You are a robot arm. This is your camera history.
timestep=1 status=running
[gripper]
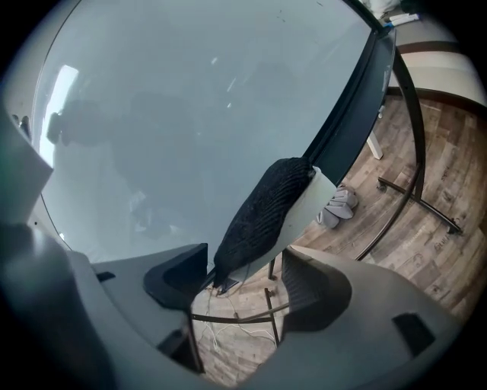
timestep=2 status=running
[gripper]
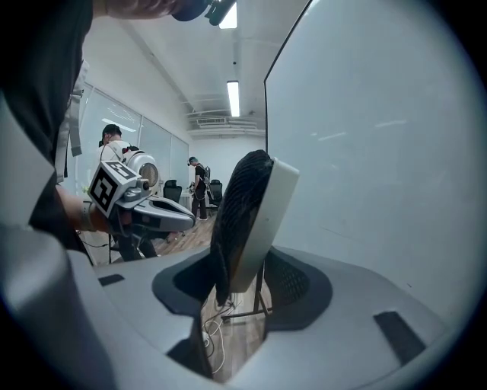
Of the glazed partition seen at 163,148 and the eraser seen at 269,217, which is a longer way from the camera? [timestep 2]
The glazed partition

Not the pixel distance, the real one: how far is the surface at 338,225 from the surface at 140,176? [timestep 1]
103.5 centimetres

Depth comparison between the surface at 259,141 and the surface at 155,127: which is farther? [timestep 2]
The surface at 259,141

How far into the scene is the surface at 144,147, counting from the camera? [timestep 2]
194.2 centimetres

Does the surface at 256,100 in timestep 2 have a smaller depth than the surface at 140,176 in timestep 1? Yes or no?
No

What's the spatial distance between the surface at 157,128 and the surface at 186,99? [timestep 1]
3.7 centimetres

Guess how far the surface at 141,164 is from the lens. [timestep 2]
66.3 centimetres

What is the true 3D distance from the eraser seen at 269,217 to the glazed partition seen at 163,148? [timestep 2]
338.5 centimetres

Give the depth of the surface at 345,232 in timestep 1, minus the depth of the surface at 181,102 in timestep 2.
-192.6 centimetres

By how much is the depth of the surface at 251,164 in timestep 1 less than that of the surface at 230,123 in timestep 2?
321.0 centimetres

